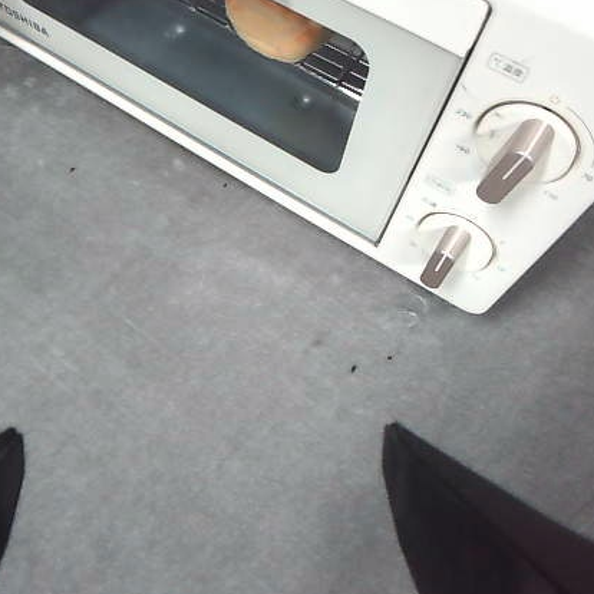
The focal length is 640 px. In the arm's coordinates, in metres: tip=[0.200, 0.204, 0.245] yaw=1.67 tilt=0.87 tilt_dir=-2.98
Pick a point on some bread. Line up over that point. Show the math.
Bread: at (279, 32)
Where the gripper would land: (230, 569)
Gap right in the image ≈ 0.029 m
Gap up in the image ≈ 0.226 m
Image right, in the arm's axes = (cos(yaw), sin(yaw)) = (cos(1.67), sin(1.67)) = (-0.099, 0.995)
Image up, in the arm's axes = (-sin(yaw), cos(yaw)) = (-0.995, -0.099)
Move = gap right × image right + gap up × image up = 0.029 × (-0.099, 0.995) + 0.226 × (-0.995, -0.099) = (-0.228, 0.006) m
Goal = tip + move = (0.200, 0.204) + (-0.228, 0.006) = (-0.028, 0.210) m
Length of the move = √((-0.228)² + 0.006²) = 0.228 m
Lined up to begin with (within 0.02 m)? 0.228 ≥ 0.02, so no
